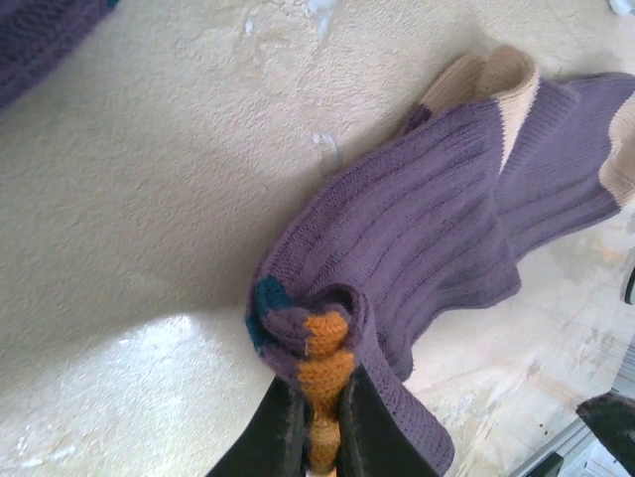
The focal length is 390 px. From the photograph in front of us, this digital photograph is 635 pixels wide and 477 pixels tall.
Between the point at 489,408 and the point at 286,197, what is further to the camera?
the point at 489,408

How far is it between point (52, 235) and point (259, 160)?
5.0 centimetres

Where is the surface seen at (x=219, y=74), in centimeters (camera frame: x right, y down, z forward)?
(-2.2, -3.7, 8.9)

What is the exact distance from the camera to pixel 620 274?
14.32 inches

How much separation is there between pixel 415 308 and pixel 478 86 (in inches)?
3.29

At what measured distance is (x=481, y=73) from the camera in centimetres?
13.4

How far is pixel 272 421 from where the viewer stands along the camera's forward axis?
2.54 inches

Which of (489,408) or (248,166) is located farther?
(489,408)

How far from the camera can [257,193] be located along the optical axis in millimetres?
104

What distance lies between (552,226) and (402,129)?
12.5 cm

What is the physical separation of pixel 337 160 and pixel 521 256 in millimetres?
131

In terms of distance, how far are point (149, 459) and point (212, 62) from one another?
0.109 m

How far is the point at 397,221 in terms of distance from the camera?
0.126 metres

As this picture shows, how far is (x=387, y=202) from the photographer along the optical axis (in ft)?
0.395

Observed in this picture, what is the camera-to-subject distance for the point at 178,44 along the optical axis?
8.2 centimetres

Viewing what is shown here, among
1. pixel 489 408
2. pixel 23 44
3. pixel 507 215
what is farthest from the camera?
pixel 489 408

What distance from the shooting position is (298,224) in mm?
106

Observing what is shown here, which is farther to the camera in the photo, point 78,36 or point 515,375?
point 515,375

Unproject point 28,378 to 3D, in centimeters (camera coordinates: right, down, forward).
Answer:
(-6.3, 3.1, 8.4)

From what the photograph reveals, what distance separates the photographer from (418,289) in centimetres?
14.5

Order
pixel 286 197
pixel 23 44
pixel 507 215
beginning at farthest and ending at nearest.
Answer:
pixel 507 215 > pixel 286 197 > pixel 23 44

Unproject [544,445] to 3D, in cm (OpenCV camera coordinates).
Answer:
(23.8, 21.6, 39.4)
